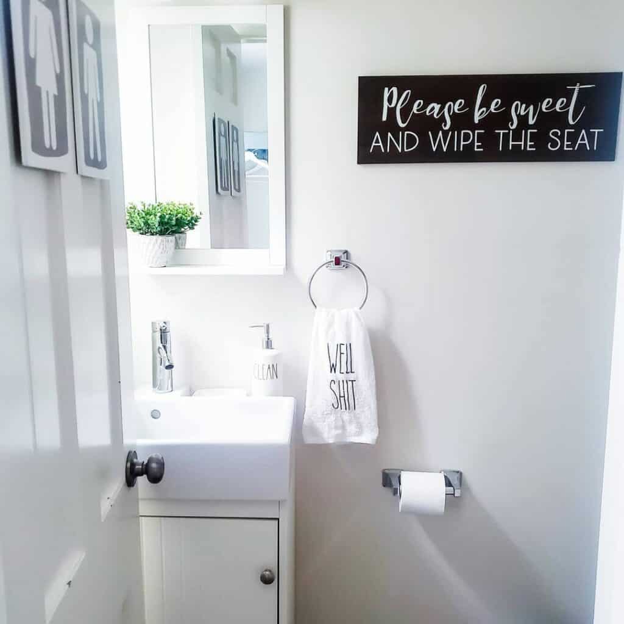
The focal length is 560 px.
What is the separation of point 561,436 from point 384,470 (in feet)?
1.76

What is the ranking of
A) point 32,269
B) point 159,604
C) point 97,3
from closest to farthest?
point 32,269, point 97,3, point 159,604

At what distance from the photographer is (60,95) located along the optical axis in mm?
692

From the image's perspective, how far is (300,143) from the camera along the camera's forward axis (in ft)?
5.12

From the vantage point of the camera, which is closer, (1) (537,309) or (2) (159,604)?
(2) (159,604)

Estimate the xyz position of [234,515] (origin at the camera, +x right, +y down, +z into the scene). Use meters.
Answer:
(-0.18, 0.48, 1.33)

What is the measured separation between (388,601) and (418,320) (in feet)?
2.99

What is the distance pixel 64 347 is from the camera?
2.34ft

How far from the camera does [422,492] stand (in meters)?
1.60

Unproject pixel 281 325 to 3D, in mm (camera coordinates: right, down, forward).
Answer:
(-91, 39, 1661)

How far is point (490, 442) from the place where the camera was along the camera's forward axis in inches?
66.5

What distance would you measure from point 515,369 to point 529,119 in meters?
0.70

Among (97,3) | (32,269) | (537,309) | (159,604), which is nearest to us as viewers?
(32,269)

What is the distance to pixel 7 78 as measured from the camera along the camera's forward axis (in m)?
0.57

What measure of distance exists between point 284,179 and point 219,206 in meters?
0.21

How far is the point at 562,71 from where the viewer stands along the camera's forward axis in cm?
150

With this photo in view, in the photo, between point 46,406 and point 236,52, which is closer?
point 46,406

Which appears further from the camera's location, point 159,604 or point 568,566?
point 568,566

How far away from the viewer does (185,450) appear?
126cm

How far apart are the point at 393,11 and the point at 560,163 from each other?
61 centimetres

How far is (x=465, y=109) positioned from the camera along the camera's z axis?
59.9 inches

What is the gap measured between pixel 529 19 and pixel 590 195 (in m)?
0.50

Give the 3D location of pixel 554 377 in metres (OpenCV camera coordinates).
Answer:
(0.71, 0.19, 1.65)
